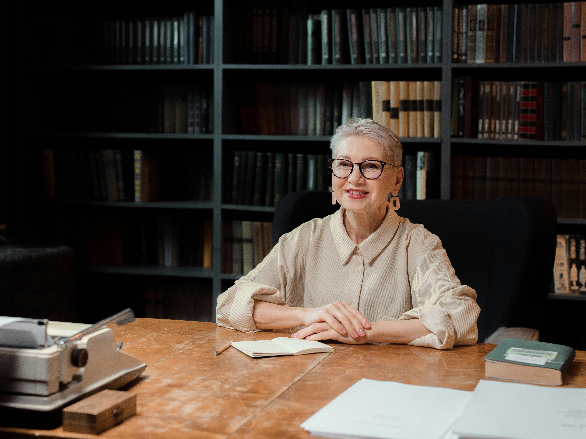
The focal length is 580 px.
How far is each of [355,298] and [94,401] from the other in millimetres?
883

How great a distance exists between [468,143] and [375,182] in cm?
138

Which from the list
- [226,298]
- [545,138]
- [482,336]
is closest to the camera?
[226,298]

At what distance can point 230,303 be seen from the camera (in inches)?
58.2

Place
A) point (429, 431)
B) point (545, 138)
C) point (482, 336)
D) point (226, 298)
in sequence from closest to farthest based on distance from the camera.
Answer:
point (429, 431), point (226, 298), point (482, 336), point (545, 138)

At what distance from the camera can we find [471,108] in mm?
2675

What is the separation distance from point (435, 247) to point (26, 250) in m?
1.92

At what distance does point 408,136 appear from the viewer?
273cm

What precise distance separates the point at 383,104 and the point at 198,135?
92cm

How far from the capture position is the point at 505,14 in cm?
262

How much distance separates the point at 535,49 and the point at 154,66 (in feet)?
5.93

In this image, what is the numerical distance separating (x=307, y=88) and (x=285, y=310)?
1.70m

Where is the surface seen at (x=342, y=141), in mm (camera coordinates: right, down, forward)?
(138, -218, 1632)

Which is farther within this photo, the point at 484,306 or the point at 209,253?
the point at 209,253

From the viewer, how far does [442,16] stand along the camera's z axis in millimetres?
2641

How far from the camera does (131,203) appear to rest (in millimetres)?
3016

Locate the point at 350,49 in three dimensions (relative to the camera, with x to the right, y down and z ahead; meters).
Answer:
(0.28, -0.81, 2.78)

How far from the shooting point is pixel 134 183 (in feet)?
10.1

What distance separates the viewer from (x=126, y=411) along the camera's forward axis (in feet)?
2.81

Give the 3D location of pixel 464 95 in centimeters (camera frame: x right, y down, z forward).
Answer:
(79, -57, 267)

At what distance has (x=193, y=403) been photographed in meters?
0.91

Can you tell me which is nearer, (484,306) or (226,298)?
(226,298)

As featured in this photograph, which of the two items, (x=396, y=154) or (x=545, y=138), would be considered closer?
(x=396, y=154)
